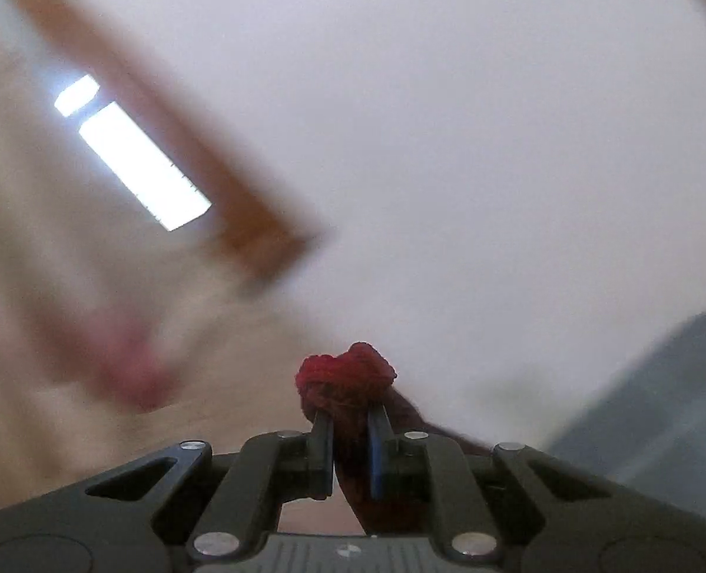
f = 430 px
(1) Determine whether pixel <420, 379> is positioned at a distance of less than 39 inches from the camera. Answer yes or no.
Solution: yes
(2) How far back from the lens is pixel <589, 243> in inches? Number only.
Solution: 14.3
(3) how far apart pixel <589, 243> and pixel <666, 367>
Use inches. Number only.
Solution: 5.6
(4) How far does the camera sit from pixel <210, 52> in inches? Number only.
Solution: 14.6
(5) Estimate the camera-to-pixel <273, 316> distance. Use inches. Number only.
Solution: 15.8
